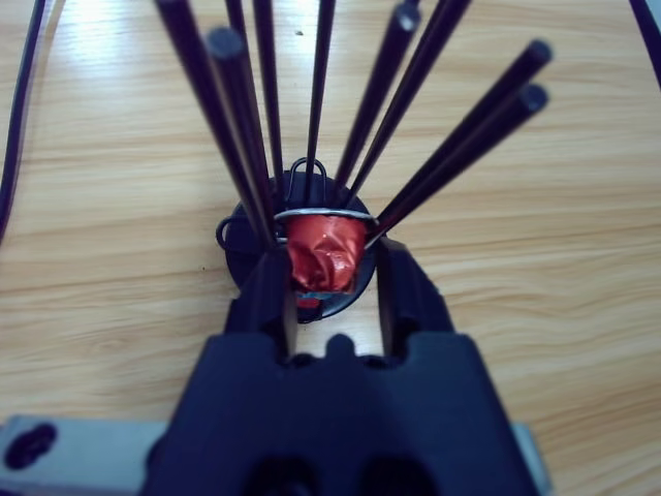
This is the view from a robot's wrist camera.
what depth is the spot at pixel [348, 300] at
Roughly is fine. Tell me briefly.
Depth: 9 inches.

Less than 30 inches from the camera: is that where the spot at pixel [636, 124] is? Yes or no?
Yes

Camera-to-spot at pixel [565, 424] range? Roughly is fine. Tell me briefly.
Its depth is about 9 inches.

Could you estimate how far the spot at pixel [111, 370] is from the camera? Roughly is fine. Tell me briefly.
The spot at pixel [111, 370] sits about 8 inches away.

What is the distance between the camera and the spot at pixel [11, 195]? Roughly is fine. Tell me briefly.
Depth: 8 inches.

What's the distance from my viewpoint to the spot at pixel [26, 122]? Roughly is fine. Tell me briefly.
8 inches.

